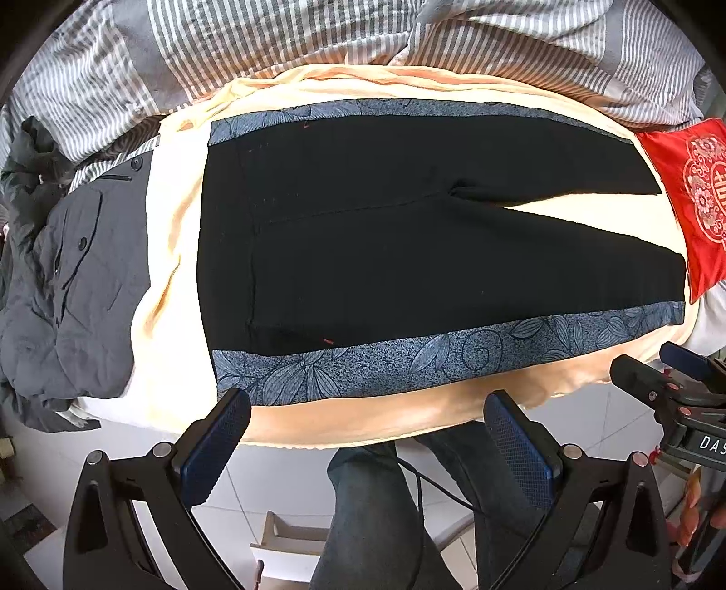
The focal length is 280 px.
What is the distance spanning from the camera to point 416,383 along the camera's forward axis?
27.6 cm

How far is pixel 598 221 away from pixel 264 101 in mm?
512

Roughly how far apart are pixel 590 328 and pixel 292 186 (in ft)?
1.32

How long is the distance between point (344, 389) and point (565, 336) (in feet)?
0.89

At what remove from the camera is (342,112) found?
0.29m

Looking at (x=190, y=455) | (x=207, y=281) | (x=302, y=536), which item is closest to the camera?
(x=190, y=455)

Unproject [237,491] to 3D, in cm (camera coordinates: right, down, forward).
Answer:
(-44.6, 63.9, 74.9)

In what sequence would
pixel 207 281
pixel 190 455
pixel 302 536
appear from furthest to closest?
pixel 302 536, pixel 207 281, pixel 190 455

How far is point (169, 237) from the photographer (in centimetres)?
26.6

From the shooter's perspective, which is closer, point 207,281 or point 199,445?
point 199,445

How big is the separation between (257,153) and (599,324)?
487 mm

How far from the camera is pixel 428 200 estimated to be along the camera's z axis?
279mm

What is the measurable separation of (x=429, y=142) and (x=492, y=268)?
6.72 inches

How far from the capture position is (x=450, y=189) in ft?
0.92

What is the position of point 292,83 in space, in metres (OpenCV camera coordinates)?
(-0.104, -0.326, 0.297)

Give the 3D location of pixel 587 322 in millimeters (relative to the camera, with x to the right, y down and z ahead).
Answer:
(287, 17, 276)

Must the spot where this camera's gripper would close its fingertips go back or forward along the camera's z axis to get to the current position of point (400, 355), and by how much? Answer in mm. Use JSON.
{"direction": "forward", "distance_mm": 137}

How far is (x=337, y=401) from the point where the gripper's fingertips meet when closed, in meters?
0.17

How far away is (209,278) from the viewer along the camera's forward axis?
0.27 meters

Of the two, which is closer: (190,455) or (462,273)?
(190,455)

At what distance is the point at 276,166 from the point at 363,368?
240 mm

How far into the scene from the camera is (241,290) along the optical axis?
261 mm

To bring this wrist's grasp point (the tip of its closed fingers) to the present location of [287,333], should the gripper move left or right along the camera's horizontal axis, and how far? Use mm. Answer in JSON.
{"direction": "left", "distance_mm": 74}

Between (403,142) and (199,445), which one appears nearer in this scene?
(199,445)

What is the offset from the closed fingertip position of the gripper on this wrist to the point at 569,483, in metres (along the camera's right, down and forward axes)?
(0.054, 0.011, -0.083)

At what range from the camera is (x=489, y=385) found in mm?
301

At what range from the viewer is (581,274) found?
0.28 meters
